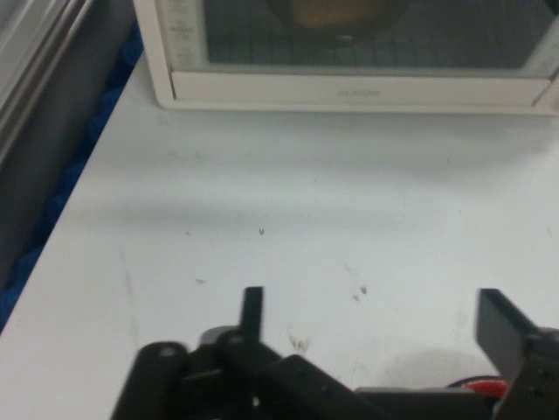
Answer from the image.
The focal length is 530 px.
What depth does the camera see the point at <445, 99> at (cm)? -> That's 58.0 centimeters.
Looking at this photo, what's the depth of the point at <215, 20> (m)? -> 0.481 meters or so.
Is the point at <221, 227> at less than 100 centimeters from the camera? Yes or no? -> Yes.
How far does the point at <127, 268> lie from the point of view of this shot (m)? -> The point at <127, 268> sits about 0.522 meters away.
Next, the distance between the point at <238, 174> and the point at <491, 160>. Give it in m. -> The distance is about 0.290 meters.
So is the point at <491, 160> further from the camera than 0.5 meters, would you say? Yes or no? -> Yes.
